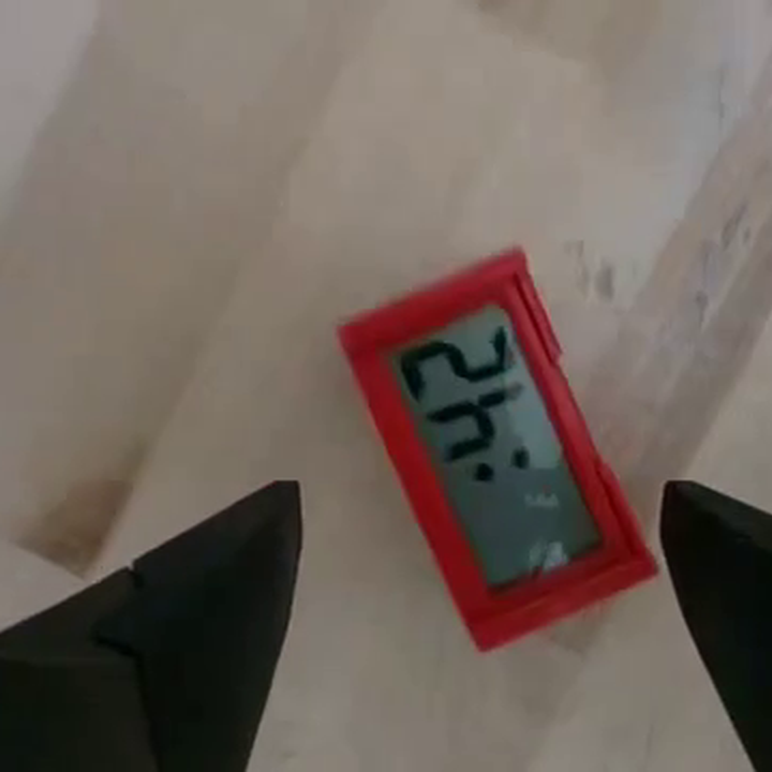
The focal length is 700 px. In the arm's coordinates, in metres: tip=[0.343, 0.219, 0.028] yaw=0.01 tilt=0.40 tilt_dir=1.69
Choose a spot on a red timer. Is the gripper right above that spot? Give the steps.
Red timer: at (507, 479)
Going straight down, the gripper lands at: (477, 498)
Gap right in the picture ≈ 0.005 m
Gap up in the picture ≈ 0.003 m
Picture right, in the arm's axes = (cos(yaw), sin(yaw)) = (cos(0.01), sin(0.01)) = (1.000, 0.010)
Picture up, in the arm's axes = (-sin(yaw), cos(yaw)) = (-0.010, 1.000)
Move = gap right · picture right + gap up · picture up = 0.005 · (1.000, 0.010) + 0.003 · (-0.010, 1.000) = (0.005, 0.003) m
New position = tip + move = (0.343, 0.219) + (0.005, 0.003) = (0.348, 0.222) m
Distance to move = √(0.005² + 0.003²) = 0.006 m
Lined up (within 0.02 m)? 0.006 < 0.02, so yes
